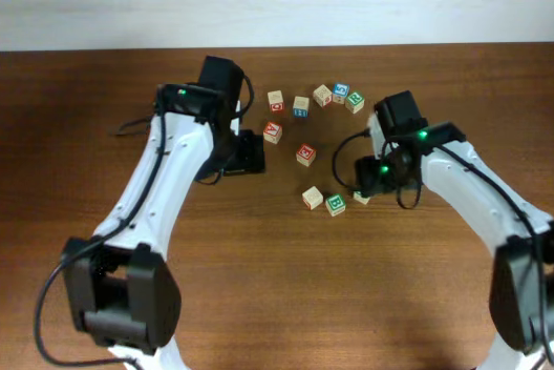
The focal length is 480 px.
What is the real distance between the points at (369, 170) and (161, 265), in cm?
43.4
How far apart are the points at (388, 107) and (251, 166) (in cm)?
22.6
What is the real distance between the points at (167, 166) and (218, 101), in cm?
11.7
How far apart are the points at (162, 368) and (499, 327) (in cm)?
39.3
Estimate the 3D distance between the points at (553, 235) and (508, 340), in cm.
12.3
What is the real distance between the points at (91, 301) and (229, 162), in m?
0.31
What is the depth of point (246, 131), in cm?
75.1
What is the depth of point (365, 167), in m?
0.80
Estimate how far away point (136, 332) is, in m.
0.47
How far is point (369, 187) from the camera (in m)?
0.79
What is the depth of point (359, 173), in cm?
81.6
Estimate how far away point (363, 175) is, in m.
0.82
